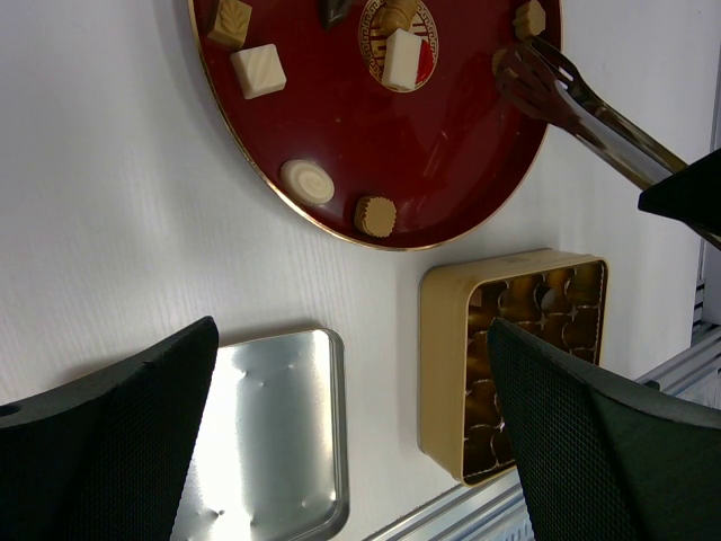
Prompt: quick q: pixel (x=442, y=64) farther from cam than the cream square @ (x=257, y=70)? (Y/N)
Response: Y

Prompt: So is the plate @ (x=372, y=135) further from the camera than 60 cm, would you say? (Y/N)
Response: N

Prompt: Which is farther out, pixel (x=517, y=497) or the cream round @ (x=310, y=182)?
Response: pixel (x=517, y=497)

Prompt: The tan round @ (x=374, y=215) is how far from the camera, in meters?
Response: 0.313 m

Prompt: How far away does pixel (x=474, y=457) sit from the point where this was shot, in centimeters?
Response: 37.8 cm

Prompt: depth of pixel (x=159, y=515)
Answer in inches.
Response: 4.2 in

